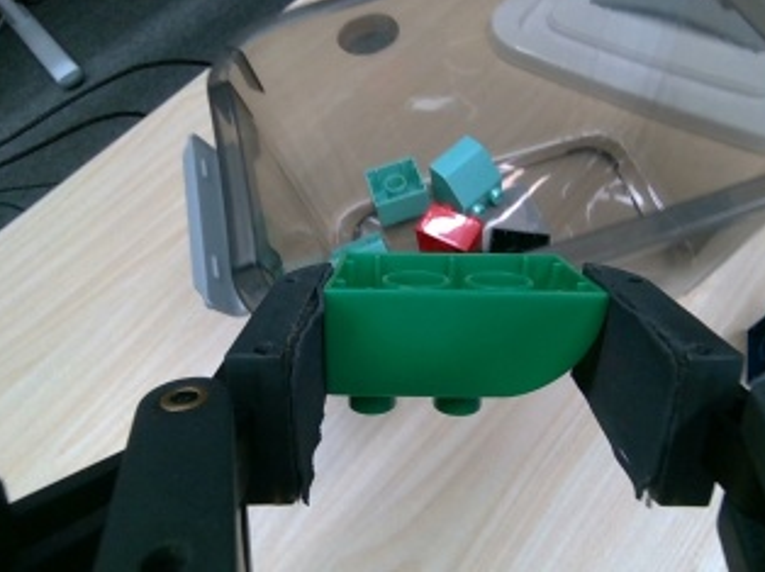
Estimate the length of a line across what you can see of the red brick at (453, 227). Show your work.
Actual size ≈ 3.7 cm
Endpoints: (415, 227), (483, 227)
Size in pixels = 483 − 415 = 68 px
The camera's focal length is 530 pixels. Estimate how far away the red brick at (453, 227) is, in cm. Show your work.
Depth = focal length × actual size ÷ size in pixels = 530 × 3.7 ÷ 68 = 28.8 cm
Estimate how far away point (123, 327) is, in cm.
32.6
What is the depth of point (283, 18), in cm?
23.8
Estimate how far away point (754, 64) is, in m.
0.241
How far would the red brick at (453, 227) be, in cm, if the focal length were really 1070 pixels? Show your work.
Depth = focal length × actual size ÷ size in pixels = 1070 × 3.7 ÷ 68 = 58.2 cm
